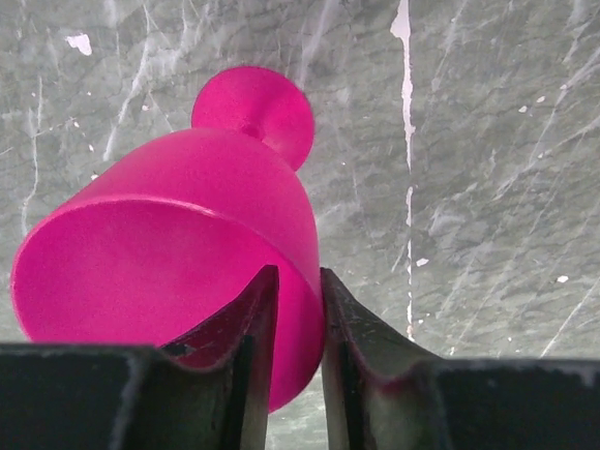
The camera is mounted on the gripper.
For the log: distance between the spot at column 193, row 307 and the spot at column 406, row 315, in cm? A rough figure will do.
In the real scene, the spot at column 193, row 307 and the spot at column 406, row 315 are separated by 21 cm, point to point.
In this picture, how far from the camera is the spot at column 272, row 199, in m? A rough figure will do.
Measured from the camera, the spot at column 272, row 199 is 0.12 m away.
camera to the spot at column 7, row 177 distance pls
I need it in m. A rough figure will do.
The estimated depth of the spot at column 7, row 177 from the camera is 0.27 m.
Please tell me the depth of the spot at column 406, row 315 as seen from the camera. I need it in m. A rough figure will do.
The camera sees the spot at column 406, row 315 at a depth of 0.33 m.
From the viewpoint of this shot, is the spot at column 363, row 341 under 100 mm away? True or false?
True
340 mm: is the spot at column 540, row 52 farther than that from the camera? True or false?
False
